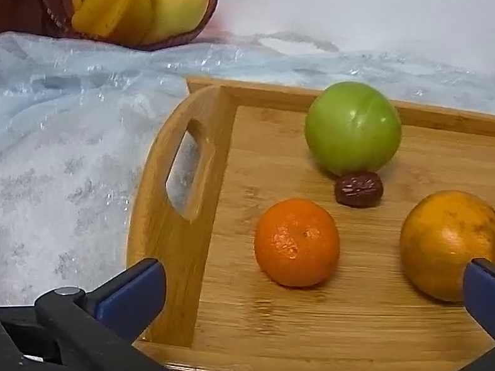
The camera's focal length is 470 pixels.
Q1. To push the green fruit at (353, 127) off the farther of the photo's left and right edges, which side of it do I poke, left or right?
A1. right

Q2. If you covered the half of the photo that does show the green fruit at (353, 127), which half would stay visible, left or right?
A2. left

